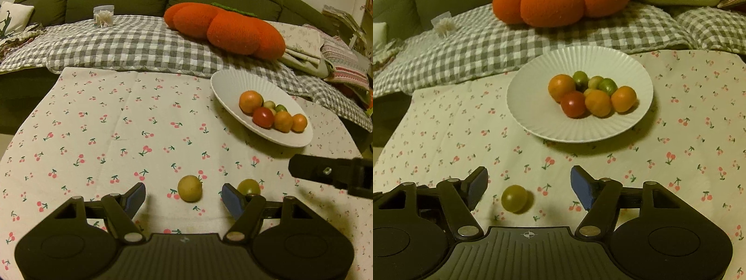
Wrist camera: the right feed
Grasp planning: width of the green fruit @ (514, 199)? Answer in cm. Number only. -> 2.9
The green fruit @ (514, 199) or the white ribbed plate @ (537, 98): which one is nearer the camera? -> green fruit
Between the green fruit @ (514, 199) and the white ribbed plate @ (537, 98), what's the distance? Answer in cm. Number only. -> 15.8
